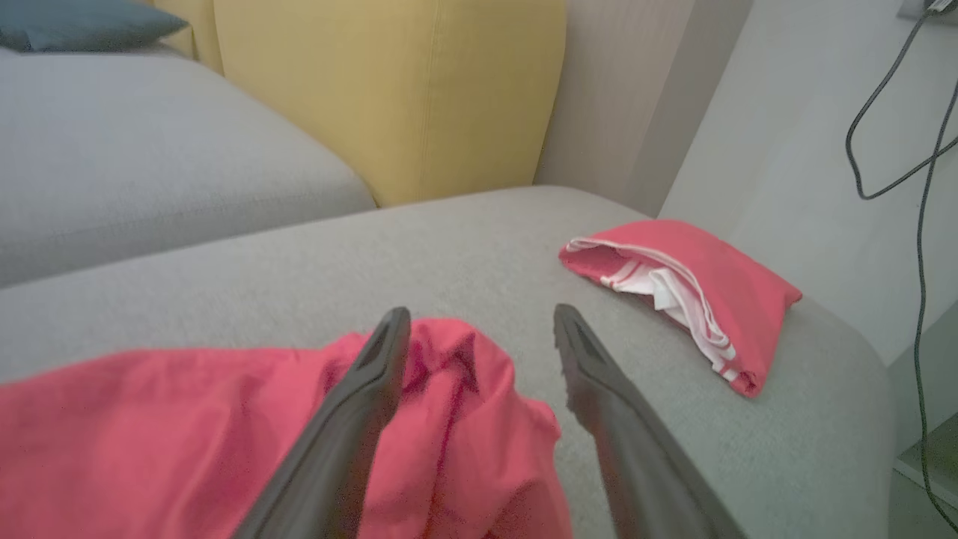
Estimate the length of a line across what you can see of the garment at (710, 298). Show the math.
Real size ≈ 16.7 cm
Edges: (614, 228), (775, 346)
Apparent size = sqrt((775 - 614)^2 + (346 - 228)^2) = 200 px
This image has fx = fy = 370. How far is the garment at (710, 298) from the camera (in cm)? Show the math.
Depth = focal length * real size / apparent size = 370 * 16.7 / 200 = 30.9 cm
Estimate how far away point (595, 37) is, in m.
0.607
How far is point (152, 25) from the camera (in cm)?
111.1
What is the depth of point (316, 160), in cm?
56.9
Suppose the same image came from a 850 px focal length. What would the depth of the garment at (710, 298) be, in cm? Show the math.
Depth = focal length * real size / apparent size = 850 * 16.7 / 200 = 71.0 cm
